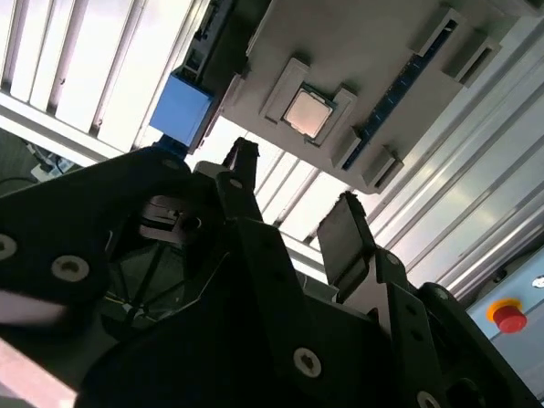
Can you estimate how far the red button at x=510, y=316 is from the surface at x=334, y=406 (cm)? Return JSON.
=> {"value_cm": 39.5}
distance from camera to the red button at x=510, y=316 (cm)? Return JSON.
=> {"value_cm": 37.1}
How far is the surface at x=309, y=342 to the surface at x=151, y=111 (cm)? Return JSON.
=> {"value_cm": 30.5}
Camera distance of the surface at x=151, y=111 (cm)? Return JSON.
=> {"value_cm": 32.8}
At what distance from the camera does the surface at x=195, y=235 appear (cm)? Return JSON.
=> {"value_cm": 10.4}
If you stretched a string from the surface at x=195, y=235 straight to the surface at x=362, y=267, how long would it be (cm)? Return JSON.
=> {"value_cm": 5.6}
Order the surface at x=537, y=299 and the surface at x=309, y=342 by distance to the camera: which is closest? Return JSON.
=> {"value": "surface at x=309, y=342"}
